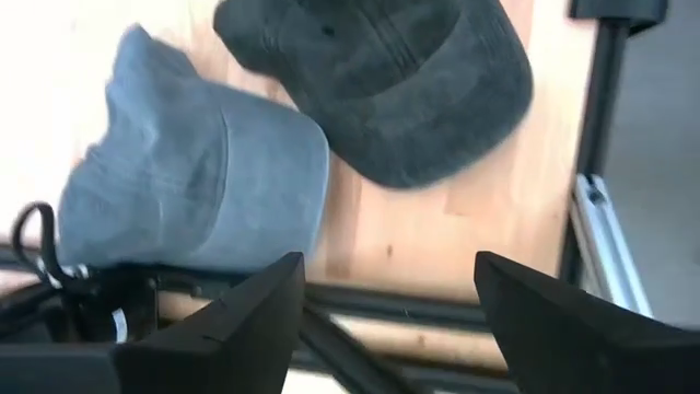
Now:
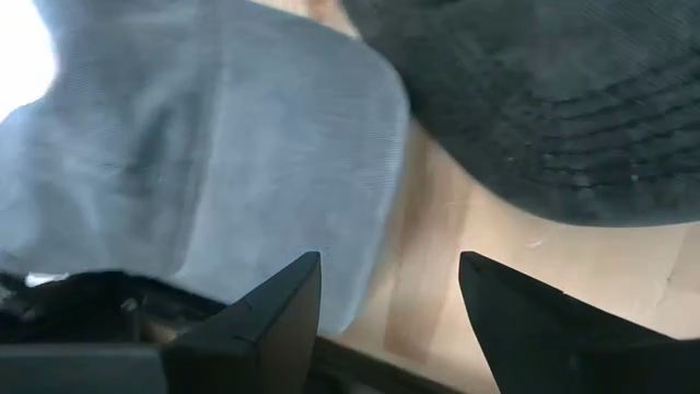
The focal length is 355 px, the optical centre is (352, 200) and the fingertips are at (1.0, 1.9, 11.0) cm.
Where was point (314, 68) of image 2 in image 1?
[279, 128]
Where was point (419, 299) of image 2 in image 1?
[342, 243]
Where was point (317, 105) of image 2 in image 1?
[283, 147]
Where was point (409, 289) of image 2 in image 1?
[336, 239]
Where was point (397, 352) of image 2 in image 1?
[333, 277]
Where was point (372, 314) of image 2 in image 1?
[317, 258]
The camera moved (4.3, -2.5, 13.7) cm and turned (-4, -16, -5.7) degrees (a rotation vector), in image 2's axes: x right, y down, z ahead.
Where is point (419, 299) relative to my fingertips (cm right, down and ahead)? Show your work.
In image 1: (342, 243)
Lens distortion: small
Corrected for the turn = (342, 243) rotated by (4, 16, 5.7) degrees = (440, 223)
Disparity in y = 223 - 299 = -76 px
Pixels from centre = 223 - 200 = 23 px
Depth = (focal length * move down - pixels from centre * move ahead) / disparity = (355 * (-2.5) - 23 * 13.7) / (-76) = (-887.5 - 315.1) / (-76) = -1202.6 / (-76) = 15.8 cm
Right of the camera = (x - centre x) * depth / focal length = (419 - 352) * 15.8 / 355 = 3.0 cm
Down from the camera = (y - centre y) * depth / focal length = (299 - 200) * 15.8 / 355 = 4.4 cm
Offset = (right, down, depth) - fingertips = (3.0, 4.4, 15.8) - (1.0, 1.9, 11.0) = (2.0, 2.5, 4.8) cm
Would closing now pinch that exact spot? no
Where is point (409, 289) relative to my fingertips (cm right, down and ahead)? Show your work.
In image 1: (336, 239)
Lens distortion: small
Corrected for the turn = (336, 239) rotated by (4, 16, 5.7) degrees = (434, 218)
Disparity in y = 218 - 289 = -71 px
Pixels from centre = 218 - 200 = 18 px
Depth = (focal length * move down - pixels from centre * move ahead) / disparity = (355 * (-2.5) - 18 * 13.7) / (-71) = (-887.5 - 246.6) / (-71) = -1134.1 / (-71) = 16.0 cm
Right of the camera = (x - centre x) * depth / focal length = (409 - 352) * 16.0 / 355 = 2.6 cm
Down from the camera = (y - centre y) * depth / focal length = (289 - 200) * 16.0 / 355 = 4.0 cm
Offset = (right, down, depth) - fingertips = (2.6, 4.0, 16.0) - (1.0, 1.9, 11.0) = (1.6, 2.1, 5.0) cm
Would closing now pinch that exact spot? no
